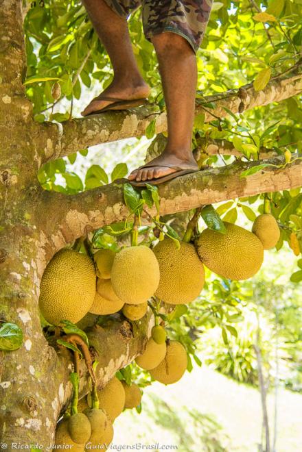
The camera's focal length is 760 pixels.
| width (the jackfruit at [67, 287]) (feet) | 0.6 |
